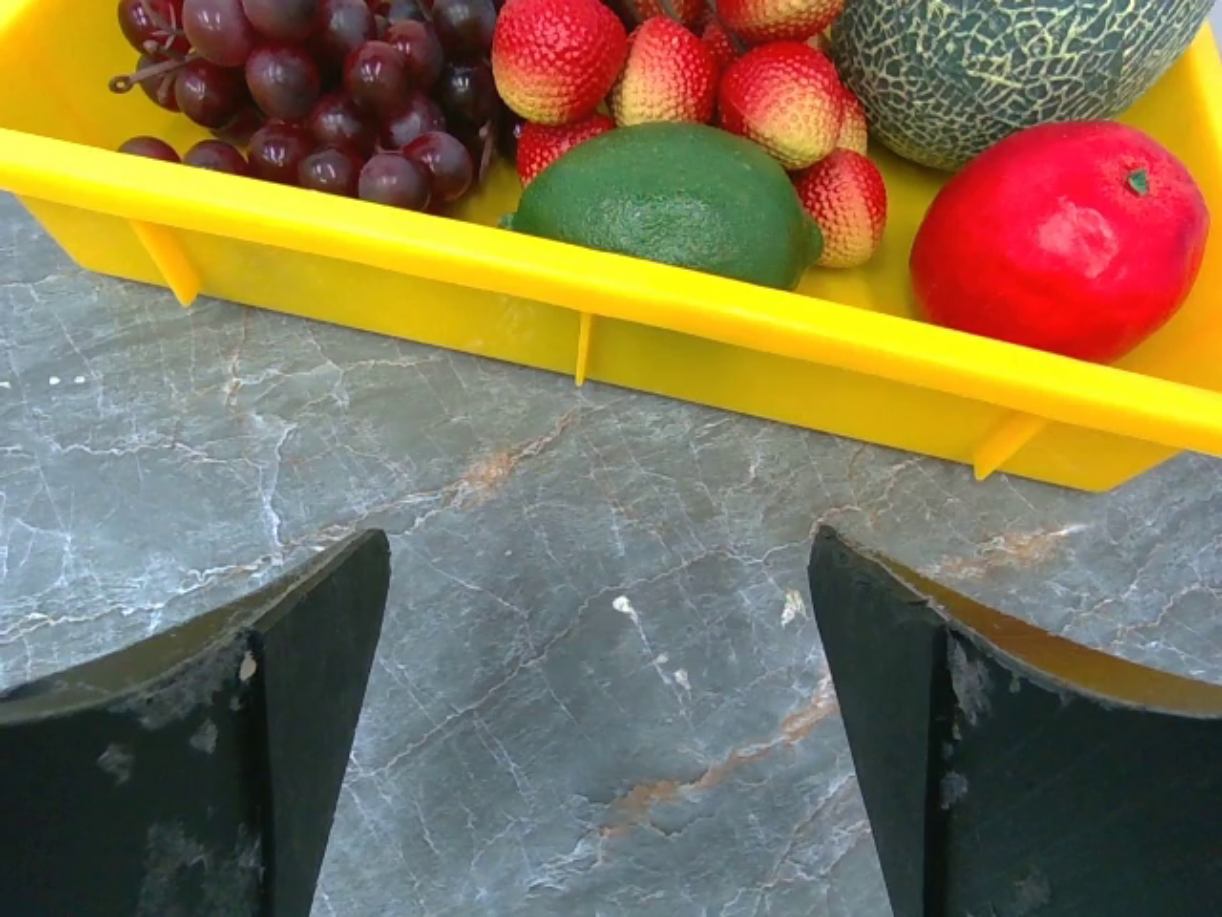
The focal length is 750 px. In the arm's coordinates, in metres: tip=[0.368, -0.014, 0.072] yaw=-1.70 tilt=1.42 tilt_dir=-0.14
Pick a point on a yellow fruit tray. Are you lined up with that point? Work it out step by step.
Yellow fruit tray: pixel (833, 358)
Where the gripper would land if it went straight down: (578, 641)
Gap right in the image ~ 0.060 m
Gap up in the image ~ 0.054 m
Image right, in the arm's axes = (cos(yaw), sin(yaw)) = (cos(-1.70), sin(-1.70)) = (-0.129, -0.992)
Image up, in the arm's axes = (-sin(yaw), cos(yaw)) = (0.992, -0.129)
Move = gap right * image right + gap up * image up = 0.060 * (-0.129, -0.992) + 0.054 * (0.992, -0.129) = (0.046, -0.066) m
Goal = tip + move = (0.368, -0.014) + (0.046, -0.066) = (0.414, -0.080) m
Distance to move = sqrt(0.046**2 + (-0.066)**2) = 0.080 m
Lined up (within 0.02 m)? 0.080 >= 0.02, so no
